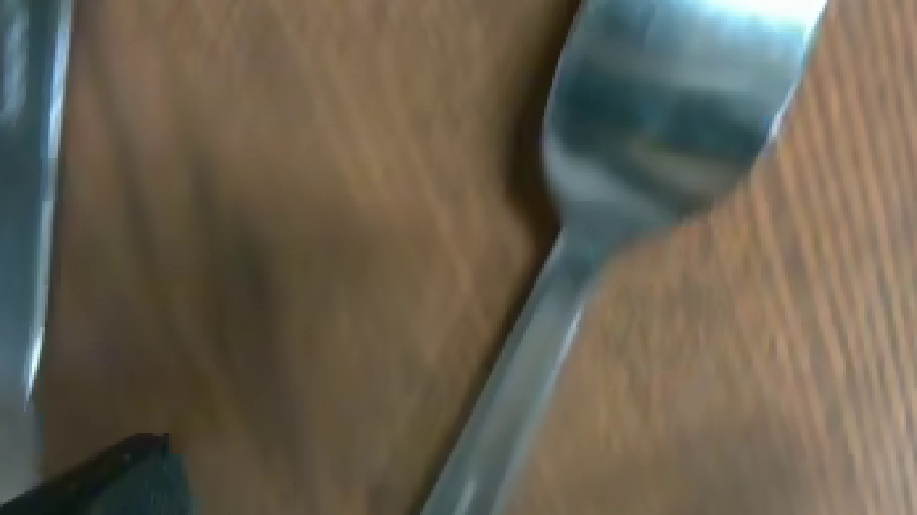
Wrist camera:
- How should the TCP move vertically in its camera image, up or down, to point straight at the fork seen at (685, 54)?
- up
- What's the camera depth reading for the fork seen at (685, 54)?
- about 10.6 cm
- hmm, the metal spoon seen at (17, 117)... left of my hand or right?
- left
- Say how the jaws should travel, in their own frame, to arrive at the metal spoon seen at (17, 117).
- left by 7.7 cm; up by 2.9 cm; forward by 3.5 cm
